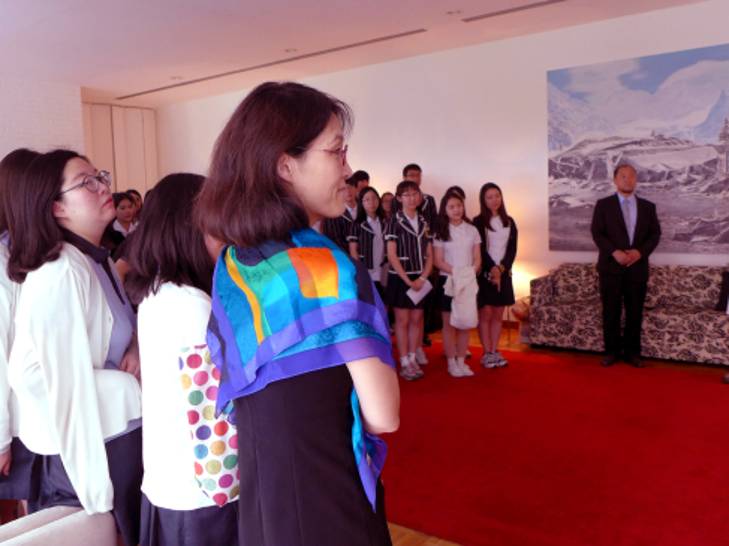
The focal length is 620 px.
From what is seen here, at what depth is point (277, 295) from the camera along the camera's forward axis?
3.23 feet

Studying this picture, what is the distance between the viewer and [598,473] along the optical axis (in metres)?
3.43

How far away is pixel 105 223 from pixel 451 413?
312 centimetres

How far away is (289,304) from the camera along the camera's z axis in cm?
97

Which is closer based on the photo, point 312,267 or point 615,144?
point 312,267

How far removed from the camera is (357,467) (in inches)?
41.4

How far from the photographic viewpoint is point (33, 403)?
5.56ft

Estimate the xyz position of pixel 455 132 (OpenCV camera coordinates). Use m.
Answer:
(1.13, -1.75, 7.78)

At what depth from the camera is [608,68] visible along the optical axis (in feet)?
22.1

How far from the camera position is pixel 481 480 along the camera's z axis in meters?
3.34

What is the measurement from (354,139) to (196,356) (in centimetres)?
750

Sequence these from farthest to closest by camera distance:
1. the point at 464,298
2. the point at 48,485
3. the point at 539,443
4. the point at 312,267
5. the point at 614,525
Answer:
the point at 464,298
the point at 539,443
the point at 614,525
the point at 48,485
the point at 312,267

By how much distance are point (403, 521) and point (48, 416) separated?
1.86 meters

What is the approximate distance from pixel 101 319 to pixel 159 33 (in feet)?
18.6

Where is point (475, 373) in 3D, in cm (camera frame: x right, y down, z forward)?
(97, 88, 549)

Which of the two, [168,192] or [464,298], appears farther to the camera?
[464,298]

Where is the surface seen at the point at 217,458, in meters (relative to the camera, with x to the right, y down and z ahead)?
(-0.34, 0.43, 1.43)

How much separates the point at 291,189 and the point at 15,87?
899 centimetres

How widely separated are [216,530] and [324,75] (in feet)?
27.2

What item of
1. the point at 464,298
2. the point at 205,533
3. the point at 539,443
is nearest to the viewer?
the point at 205,533

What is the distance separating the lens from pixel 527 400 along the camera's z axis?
471 cm

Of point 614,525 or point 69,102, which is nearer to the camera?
point 614,525

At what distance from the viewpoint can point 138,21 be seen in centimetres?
603
